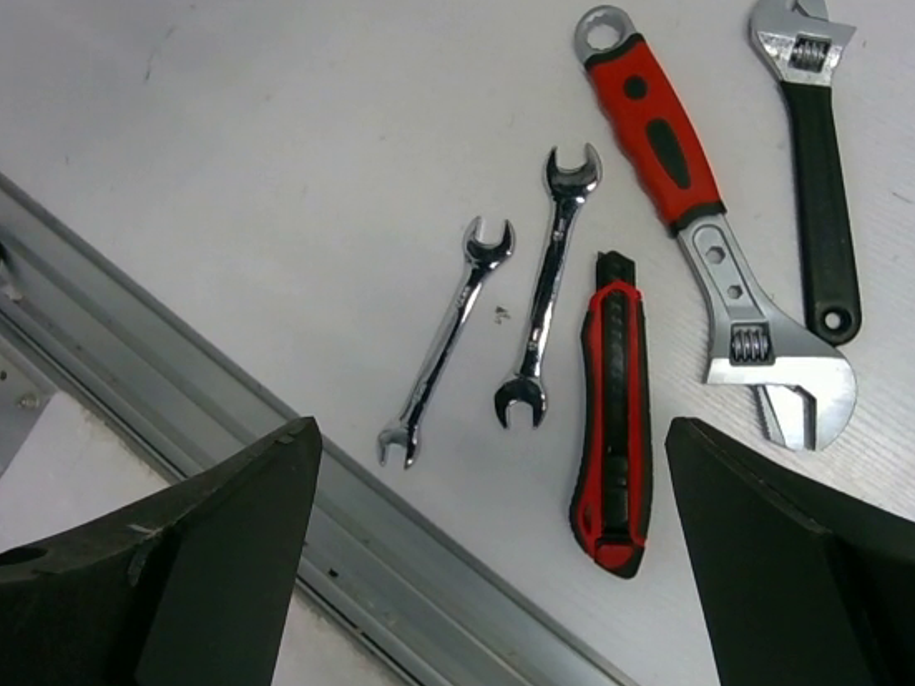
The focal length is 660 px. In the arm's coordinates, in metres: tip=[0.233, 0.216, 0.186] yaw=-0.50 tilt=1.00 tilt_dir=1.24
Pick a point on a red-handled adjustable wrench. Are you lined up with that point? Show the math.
Red-handled adjustable wrench: pixel (802, 379)
Going straight down, the gripper lands at: (589, 424)
Offset right in the image ≈ 0.100 m
Offset up in the image ≈ 0.019 m
Image right, in the arm's axes = (cos(yaw), sin(yaw)) = (cos(-0.50), sin(-0.50)) = (0.878, -0.479)
Image up, in the arm's axes = (-sin(yaw), cos(yaw)) = (0.479, 0.878)
Move = offset right * image right + offset up * image up = 0.100 * (0.878, -0.479) + 0.019 * (0.479, 0.878) = (0.097, -0.031) m
Target = tip + move = (0.233, 0.216) + (0.097, -0.031) = (0.330, 0.185) m
Distance to move = sqrt(0.097^2 + (-0.031)^2) = 0.102 m
Lined up (within 0.02 m)? 0.102 >= 0.02, so no
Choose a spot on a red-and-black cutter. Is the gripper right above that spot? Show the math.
Red-and-black cutter: pixel (611, 499)
Going straight down, the gripper lands at: (589, 424)
Offset right in the image ≈ 0.010 m
Offset up in the image ≈ -0.035 m
Image right, in the arm's axes = (cos(yaw), sin(yaw)) = (cos(-0.50), sin(-0.50)) = (0.878, -0.479)
Image up, in the arm's axes = (-sin(yaw), cos(yaw)) = (0.479, 0.878)
Move = offset right * image right + offset up * image up = 0.010 * (0.878, -0.479) + (-0.035) * (0.479, 0.878) = (-0.008, -0.036) m
Target = tip + move = (0.233, 0.216) + (-0.008, -0.036) = (0.225, 0.180) m
Distance to move = sqrt((-0.008)^2 + (-0.036)^2) = 0.037 m
Lined up (within 0.02 m)? 0.037 >= 0.02, so no
